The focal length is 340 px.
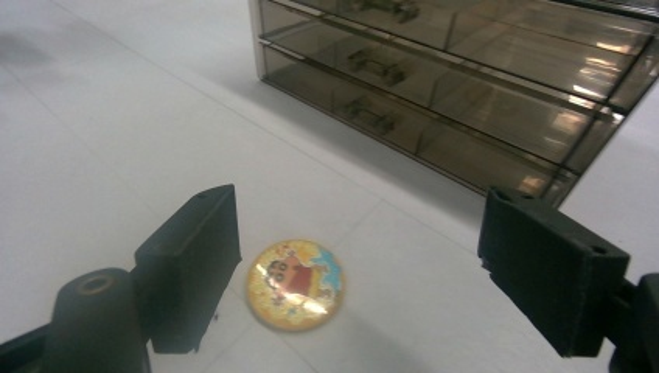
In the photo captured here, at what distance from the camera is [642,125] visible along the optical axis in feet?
0.83

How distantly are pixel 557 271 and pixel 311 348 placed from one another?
9.9 cm

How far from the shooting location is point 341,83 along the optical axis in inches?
8.93

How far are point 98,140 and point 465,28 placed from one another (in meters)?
0.24

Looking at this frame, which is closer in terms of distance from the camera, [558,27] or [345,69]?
[558,27]

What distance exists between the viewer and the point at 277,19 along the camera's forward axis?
236 mm

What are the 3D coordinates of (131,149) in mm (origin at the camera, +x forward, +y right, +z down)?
(222, -130, -24)

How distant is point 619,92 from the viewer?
0.13 m

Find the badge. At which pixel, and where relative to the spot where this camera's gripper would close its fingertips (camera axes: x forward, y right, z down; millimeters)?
(297,283), offset (38, -23, 37)

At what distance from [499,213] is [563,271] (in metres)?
0.02

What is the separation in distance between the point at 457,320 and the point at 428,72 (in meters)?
0.12

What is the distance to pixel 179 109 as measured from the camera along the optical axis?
256 millimetres

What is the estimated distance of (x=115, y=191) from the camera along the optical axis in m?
0.20

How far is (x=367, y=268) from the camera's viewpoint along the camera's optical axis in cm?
16.4

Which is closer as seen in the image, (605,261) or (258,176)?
(605,261)

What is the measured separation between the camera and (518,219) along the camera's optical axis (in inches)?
3.19

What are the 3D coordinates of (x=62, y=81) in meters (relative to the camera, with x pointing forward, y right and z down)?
(0.282, -0.224, -0.088)

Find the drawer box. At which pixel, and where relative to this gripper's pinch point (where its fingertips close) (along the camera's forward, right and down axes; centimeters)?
[467, 70], offset (5.5, 6.0, -6.4)

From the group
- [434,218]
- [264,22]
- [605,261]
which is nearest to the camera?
[605,261]
